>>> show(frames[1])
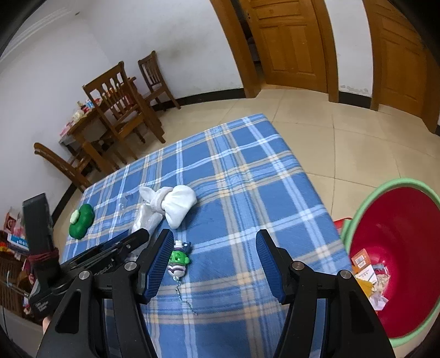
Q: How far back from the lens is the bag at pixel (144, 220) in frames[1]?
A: 21.9 cm
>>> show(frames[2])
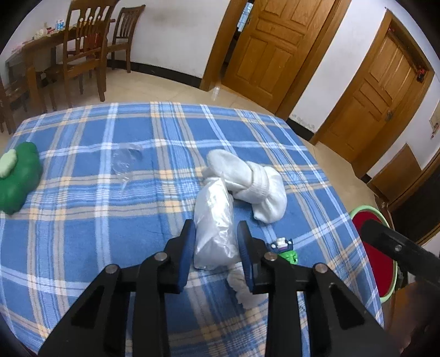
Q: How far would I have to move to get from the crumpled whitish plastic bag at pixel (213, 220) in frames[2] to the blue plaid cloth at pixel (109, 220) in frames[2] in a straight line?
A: 8.8 cm
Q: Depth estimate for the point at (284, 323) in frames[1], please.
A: 11.1 cm
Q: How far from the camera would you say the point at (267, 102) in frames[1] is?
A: 147.7 cm
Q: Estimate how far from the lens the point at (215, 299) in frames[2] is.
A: 10.8 cm
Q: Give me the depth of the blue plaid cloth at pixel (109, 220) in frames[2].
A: 11.9 cm
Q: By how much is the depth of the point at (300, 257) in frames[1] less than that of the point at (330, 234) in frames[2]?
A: 3.4 cm
